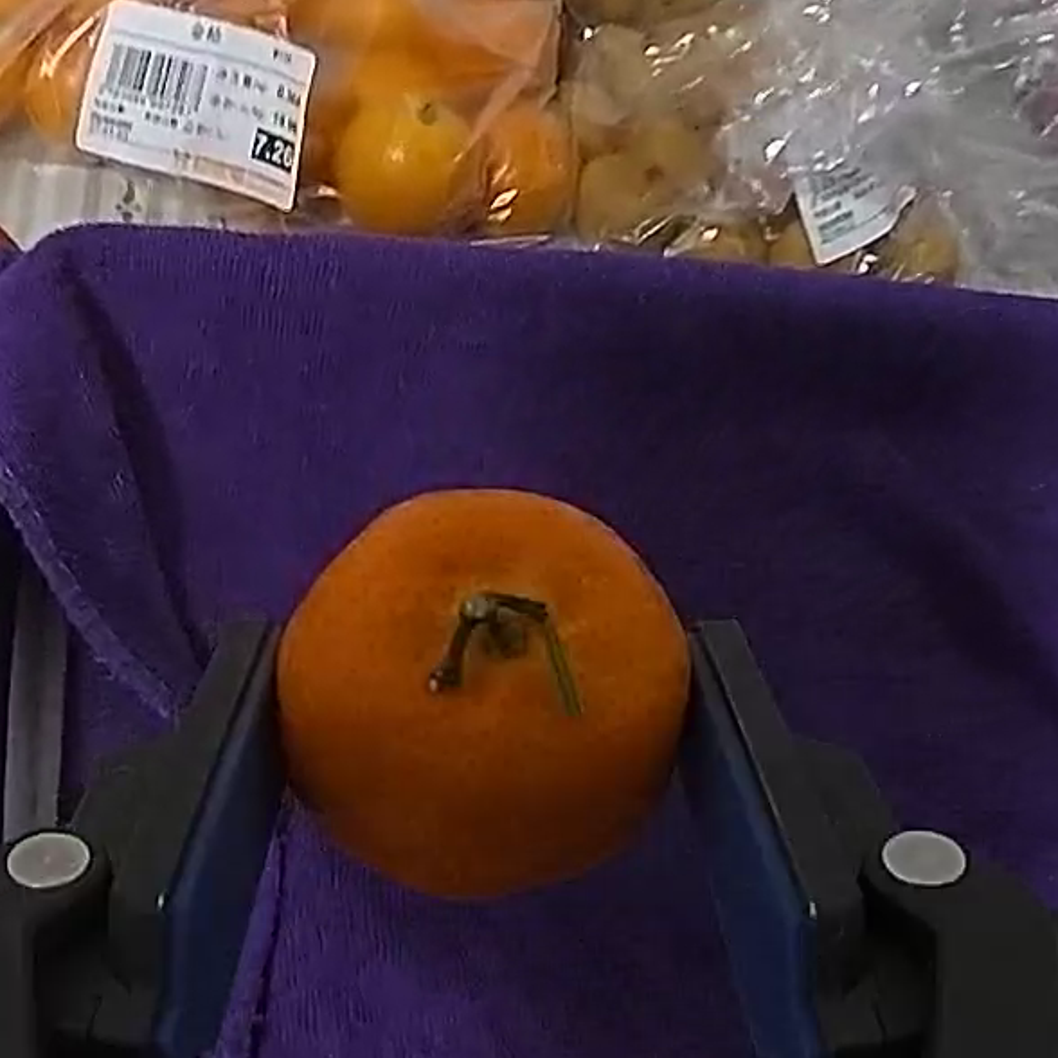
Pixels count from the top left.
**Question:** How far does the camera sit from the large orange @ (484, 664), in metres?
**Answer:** 0.093 m

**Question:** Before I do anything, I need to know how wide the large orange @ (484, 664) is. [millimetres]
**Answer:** 38 mm

